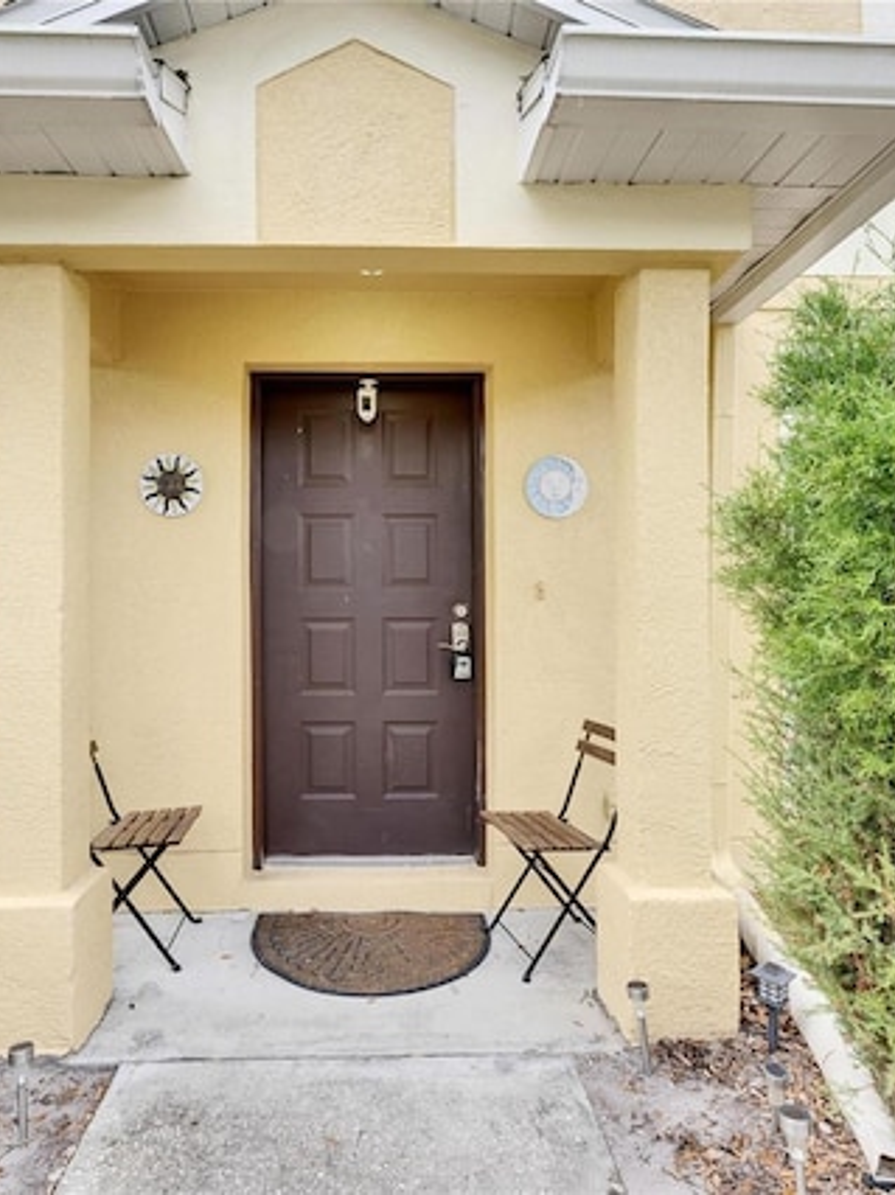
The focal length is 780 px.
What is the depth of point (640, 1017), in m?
2.469
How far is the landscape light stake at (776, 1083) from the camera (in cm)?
213.7
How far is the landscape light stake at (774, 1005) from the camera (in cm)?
244.7
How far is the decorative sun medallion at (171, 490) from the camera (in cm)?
360.7
